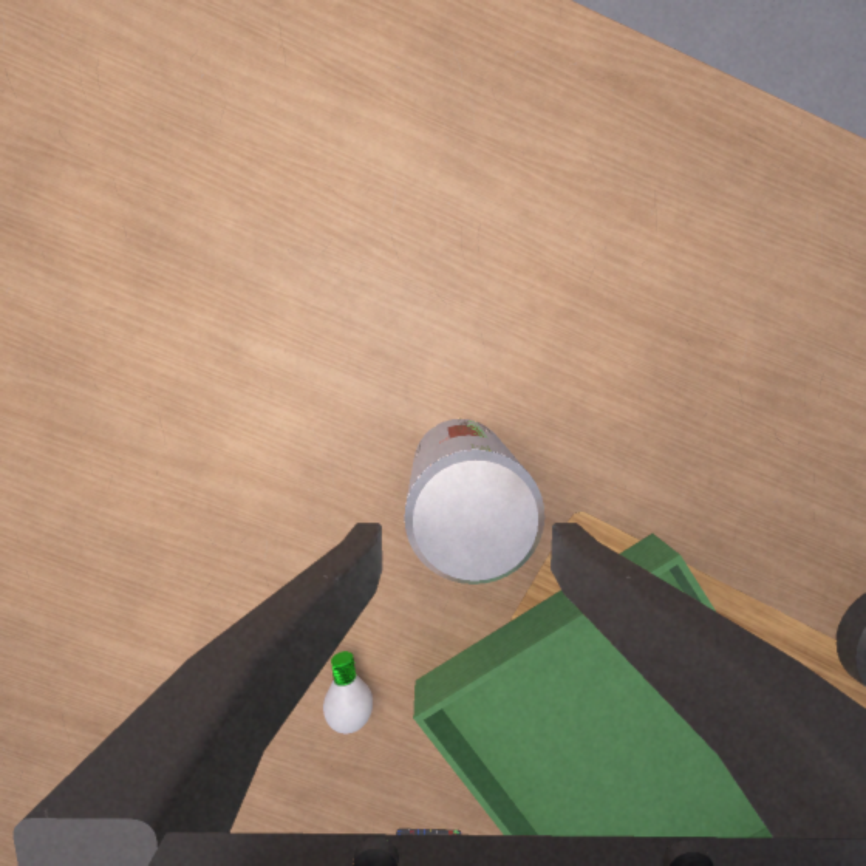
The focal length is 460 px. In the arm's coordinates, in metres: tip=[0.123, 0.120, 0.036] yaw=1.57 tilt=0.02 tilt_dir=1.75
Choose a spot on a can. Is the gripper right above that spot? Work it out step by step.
Can: at (470, 504)
Spot straight below the gripper: (459, 508)
Error right in the picture ~ 0.005 m
Error up in the picture ~ 0.002 m
Picture right, in the arm's axes = (cos(yaw), sin(yaw)) = (cos(1.57), sin(1.57)) = (0.001, 1.000)
Picture up, in the arm's axes = (-sin(yaw), cos(yaw)) = (-1.000, 0.001)
Move = error right * picture right + error up * picture up = 0.005 * (0.001, 1.000) + 0.002 * (-1.000, 0.001) = (-0.002, 0.005) m
New position = tip + move = (0.123, 0.120) + (-0.002, 0.005) = (0.121, 0.125) m
Length of the move = sqrt((-0.002)**2 + 0.005**2) = 0.005 m
Lined up (within 0.02 m)? 0.005 < 0.02, so yes
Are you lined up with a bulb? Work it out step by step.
Bulb: at (347, 696)
Spot straight below the gripper: (459, 508)
Error right in the picture ~ -0.074 m
Error up in the picture ~ -0.170 m
Picture right, in the arm's axes = (cos(yaw), sin(yaw)) = (cos(1.57), sin(1.57)) = (0.001, 1.000)
Picture up, in the arm's axes = (-sin(yaw), cos(yaw)) = (-1.000, 0.001)
Move = error right * picture right + error up * picture up = -0.074 * (0.001, 1.000) + (-0.170) * (-1.000, 0.001) = (0.170, -0.074) m
New position = tip + move = (0.123, 0.120) + (0.170, -0.074) = (0.293, 0.046) m
Length of the move = sqrt(0.170**2 + (-0.074)**2) = 0.185 m
Lined up (within 0.02 m)? 0.185 >= 0.02, so no
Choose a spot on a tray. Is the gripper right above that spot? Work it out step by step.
Tray: at (577, 730)
Spot straight below the gripper: (459, 508)
Error right in the picture ~ 0.101 m
Error up in the picture ~ -0.222 m
Picture right, in the arm's axes = (cos(yaw), sin(yaw)) = (cos(1.57), sin(1.57)) = (0.001, 1.000)
Picture up, in the arm's axes = (-sin(yaw), cos(yaw)) = (-1.000, 0.001)
Move = error right * picture right + error up * picture up = 0.101 * (0.001, 1.000) + (-0.222) * (-1.000, 0.001) = (0.222, 0.101) m
New position = tip + move = (0.123, 0.120) + (0.222, 0.101) = (0.345, 0.221) m
Length of the move = sqrt(0.222**2 + 0.101**2) = 0.244 m
Lined up (within 0.02 m)? 0.244 >= 0.02, so no
